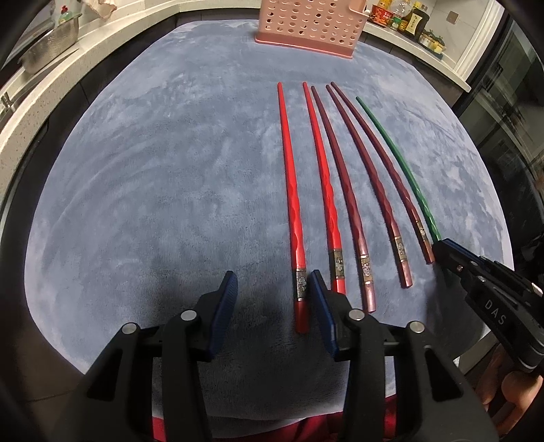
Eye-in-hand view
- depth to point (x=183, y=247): 0.124 m.
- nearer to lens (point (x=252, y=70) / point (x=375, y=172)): Point (x=375, y=172).
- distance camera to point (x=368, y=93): 0.232 m.
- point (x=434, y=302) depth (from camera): 0.128 m.
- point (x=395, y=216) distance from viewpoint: 0.155 m.
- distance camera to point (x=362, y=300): 0.125 m.
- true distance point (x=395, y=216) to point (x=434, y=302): 0.085 m.
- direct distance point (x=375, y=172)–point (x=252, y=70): 0.194 m.
